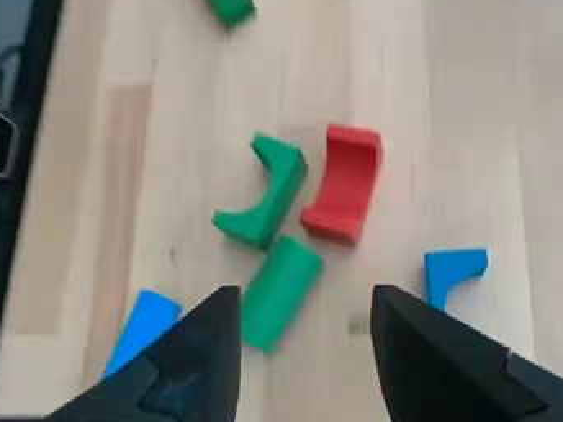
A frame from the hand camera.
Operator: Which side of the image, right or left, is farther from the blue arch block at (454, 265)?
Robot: left
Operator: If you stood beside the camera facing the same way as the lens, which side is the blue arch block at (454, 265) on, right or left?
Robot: right
